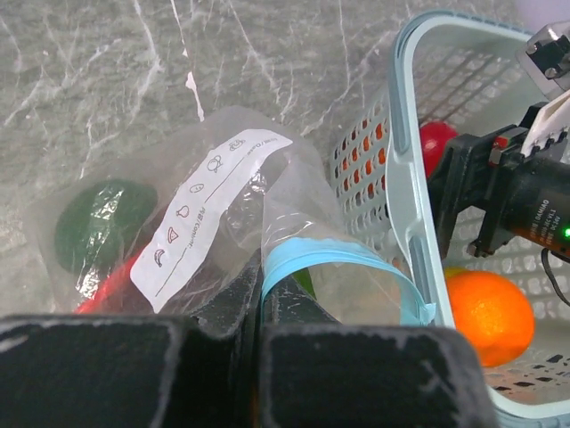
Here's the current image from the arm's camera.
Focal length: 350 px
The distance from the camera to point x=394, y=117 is 0.246 metres.
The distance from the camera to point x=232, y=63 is 0.398 metres.
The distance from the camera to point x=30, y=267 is 0.287 metres.
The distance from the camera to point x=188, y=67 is 0.378 metres.
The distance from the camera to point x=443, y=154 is 0.233 metres.
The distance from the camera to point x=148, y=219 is 0.314 metres.
